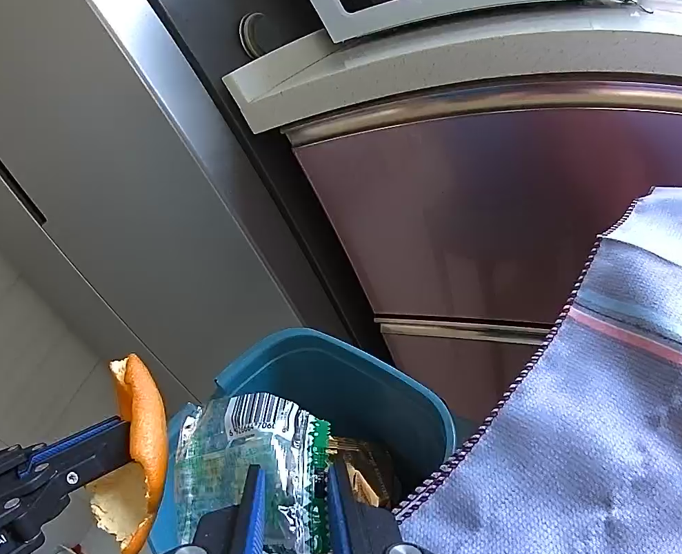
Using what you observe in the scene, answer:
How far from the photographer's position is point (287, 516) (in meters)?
0.109

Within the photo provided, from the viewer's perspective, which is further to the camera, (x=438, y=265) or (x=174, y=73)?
(x=438, y=265)

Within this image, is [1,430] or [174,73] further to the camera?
[1,430]

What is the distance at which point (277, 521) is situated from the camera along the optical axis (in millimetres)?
108

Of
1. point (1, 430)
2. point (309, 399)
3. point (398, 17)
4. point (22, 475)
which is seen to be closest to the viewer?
point (22, 475)

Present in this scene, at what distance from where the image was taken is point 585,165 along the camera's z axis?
36.0 cm

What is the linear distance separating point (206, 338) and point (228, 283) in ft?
0.644

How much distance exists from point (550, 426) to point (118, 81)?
50.9 centimetres

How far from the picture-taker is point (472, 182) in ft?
1.441

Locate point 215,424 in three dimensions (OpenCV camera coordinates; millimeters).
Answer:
(-43, 49, 134)

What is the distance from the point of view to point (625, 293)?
0.492 feet

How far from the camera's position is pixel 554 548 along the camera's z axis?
9.9 centimetres

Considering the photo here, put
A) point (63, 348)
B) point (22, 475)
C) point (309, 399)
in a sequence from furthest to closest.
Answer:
1. point (63, 348)
2. point (309, 399)
3. point (22, 475)

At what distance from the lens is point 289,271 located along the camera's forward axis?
58.3 centimetres

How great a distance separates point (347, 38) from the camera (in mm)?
579

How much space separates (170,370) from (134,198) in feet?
1.765

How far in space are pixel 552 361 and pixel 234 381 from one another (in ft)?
0.795

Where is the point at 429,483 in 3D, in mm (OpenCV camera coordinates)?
(33, 71, 135)

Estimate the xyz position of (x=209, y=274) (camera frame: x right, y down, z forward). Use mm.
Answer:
(-190, -8, 603)

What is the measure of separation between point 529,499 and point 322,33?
0.695 meters

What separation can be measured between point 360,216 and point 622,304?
1.358 feet

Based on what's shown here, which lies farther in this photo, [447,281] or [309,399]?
[447,281]

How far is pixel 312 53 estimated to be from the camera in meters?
0.585
